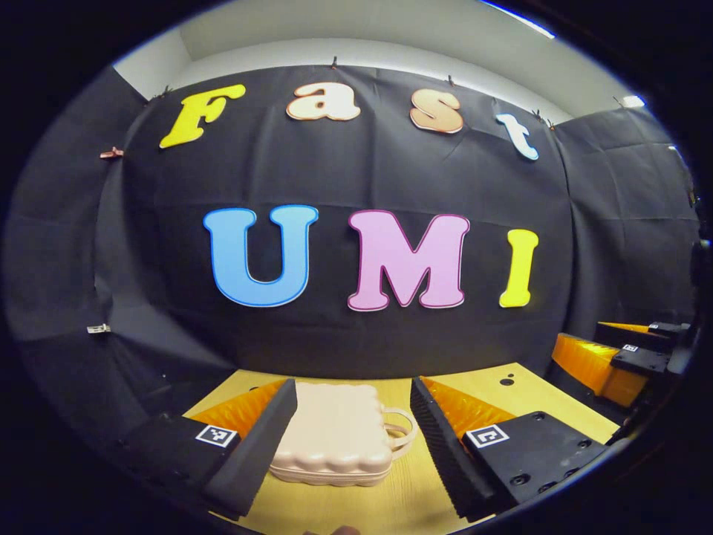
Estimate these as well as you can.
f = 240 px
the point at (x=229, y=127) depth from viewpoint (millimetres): 586
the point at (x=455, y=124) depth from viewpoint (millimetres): 600
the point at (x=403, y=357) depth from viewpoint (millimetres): 687
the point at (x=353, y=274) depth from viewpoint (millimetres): 653
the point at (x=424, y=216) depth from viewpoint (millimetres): 636
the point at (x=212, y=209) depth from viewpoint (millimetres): 604
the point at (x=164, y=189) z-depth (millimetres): 580
